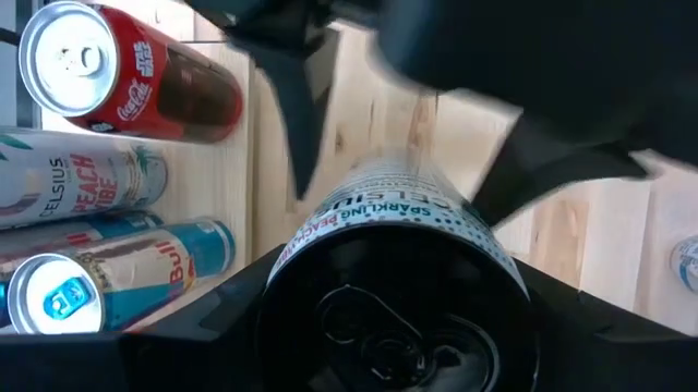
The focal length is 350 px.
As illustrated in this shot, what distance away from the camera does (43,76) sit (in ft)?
0.56

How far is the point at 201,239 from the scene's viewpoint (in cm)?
25.2

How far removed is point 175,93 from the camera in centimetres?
19.9

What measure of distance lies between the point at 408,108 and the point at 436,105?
24 mm

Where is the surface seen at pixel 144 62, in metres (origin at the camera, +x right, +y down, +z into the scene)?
(-0.104, -0.068, 0.175)

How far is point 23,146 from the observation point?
0.19m

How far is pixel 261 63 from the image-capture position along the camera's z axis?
116 mm

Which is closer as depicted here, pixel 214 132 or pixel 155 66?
pixel 155 66

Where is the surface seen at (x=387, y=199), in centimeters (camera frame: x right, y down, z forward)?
(0.8, 0.0, 7.8)

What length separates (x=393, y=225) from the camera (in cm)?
6.9

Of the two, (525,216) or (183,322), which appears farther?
(525,216)

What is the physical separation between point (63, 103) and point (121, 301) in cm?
10.2

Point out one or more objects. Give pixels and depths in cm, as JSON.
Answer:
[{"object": "blue Red Bull can", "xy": [132, 267], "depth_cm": 18.6}, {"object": "white can", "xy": [75, 186], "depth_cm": 21.4}, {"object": "red Coca-Cola can", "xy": [153, 81], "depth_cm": 18.0}]

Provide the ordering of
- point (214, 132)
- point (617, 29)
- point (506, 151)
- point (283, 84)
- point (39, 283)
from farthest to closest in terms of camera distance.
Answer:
point (214, 132) > point (39, 283) > point (506, 151) > point (283, 84) > point (617, 29)

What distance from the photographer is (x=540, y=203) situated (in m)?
0.30

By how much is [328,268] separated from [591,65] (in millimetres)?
58

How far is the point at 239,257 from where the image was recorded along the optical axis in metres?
0.30

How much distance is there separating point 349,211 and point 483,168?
0.26m
